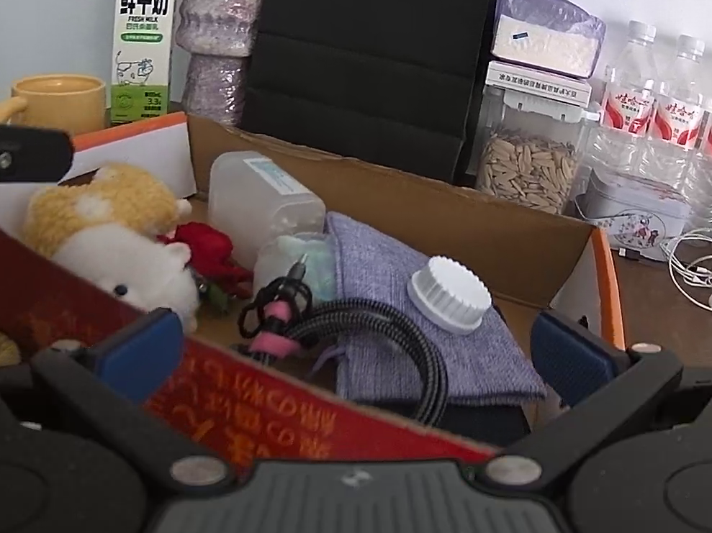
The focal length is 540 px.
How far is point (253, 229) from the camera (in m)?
0.310
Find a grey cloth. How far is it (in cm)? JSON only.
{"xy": [487, 365], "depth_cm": 22.0}
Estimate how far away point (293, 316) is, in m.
0.230
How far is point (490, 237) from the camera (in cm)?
34.9
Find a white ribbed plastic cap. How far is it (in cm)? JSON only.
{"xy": [447, 293], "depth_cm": 23.5}
